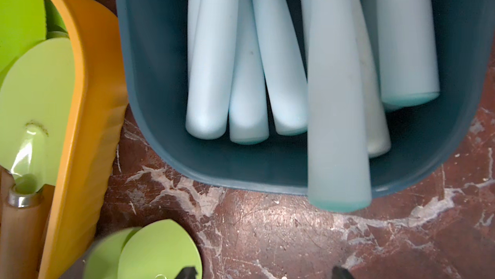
The sideways and vertical offset from the gripper's axis to the pale blue shovels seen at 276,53 is 0.7 centimeters right and 5.4 centimeters up.
The fingertips would draw even with the yellow box seen at 101,118 after a forward move of 9.9 centimeters.
The axial distance from the jaws to the dark blue box seen at 145,53 is 8.9 centimeters.
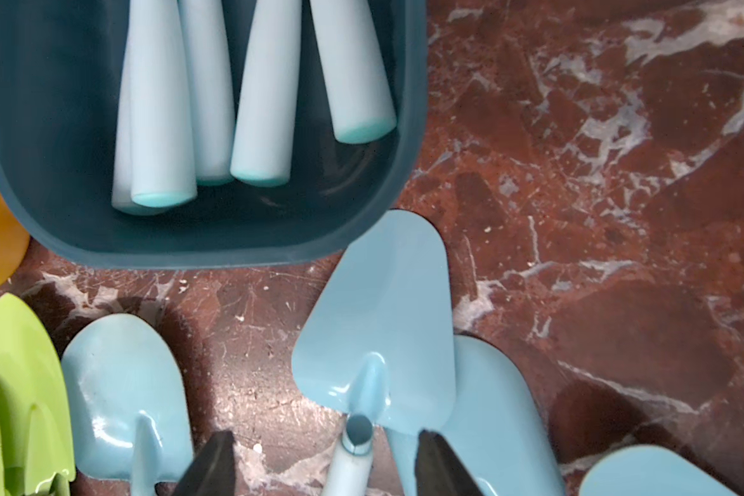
The sideways and vertical offset from the gripper's axis to the dark blue storage box seen at 25,85 is 12.5 centimeters left and 5.0 centimeters up.
The fingertips would draw even with the dark blue storage box seen at 25,85 after a forward move of 11.4 centimeters.
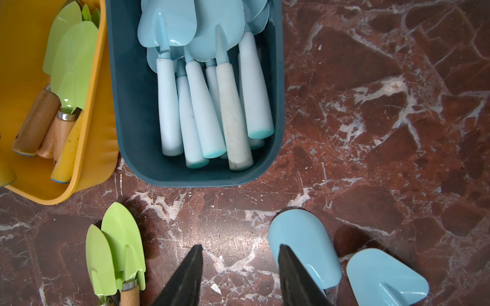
The sideways and vertical offset from the gripper's axis to the blue box seen at 127,118 is 12.2 centimeters left and 3.7 centimeters up.
The fingertips would draw even with the blue box seen at 127,118 after a forward move of 11.6 centimeters.
